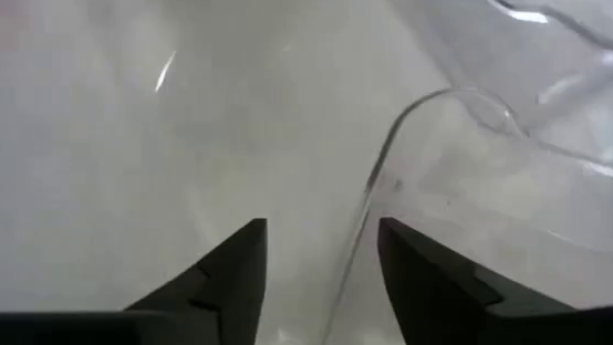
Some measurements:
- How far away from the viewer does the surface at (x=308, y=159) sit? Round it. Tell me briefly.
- The camera is separated from the surface at (x=308, y=159) by 0.23 metres.
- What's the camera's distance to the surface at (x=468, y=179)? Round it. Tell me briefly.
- From the lens, the surface at (x=468, y=179) is about 0.22 metres away.
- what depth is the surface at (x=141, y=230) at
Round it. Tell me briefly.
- Measured from the camera, the surface at (x=141, y=230) is 0.22 metres away.
